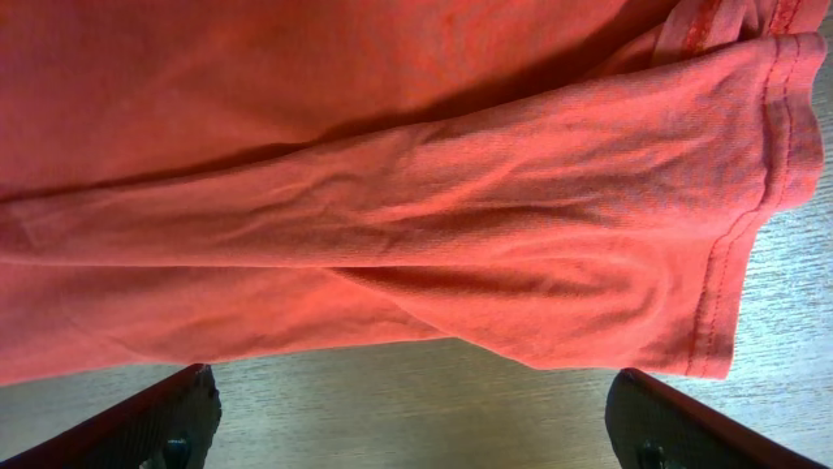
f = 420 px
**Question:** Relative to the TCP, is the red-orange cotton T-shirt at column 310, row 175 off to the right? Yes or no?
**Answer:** no

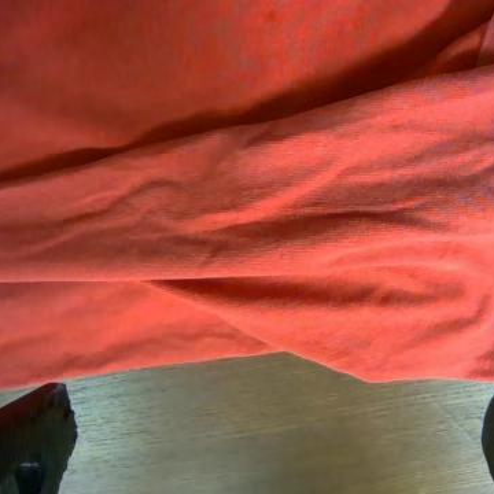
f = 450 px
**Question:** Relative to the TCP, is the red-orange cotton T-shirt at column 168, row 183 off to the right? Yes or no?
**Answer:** no

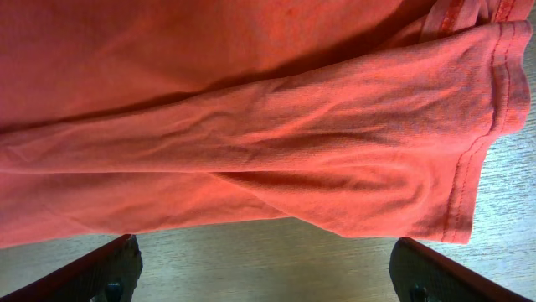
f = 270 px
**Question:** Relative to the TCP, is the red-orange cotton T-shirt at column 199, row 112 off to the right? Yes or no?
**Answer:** no

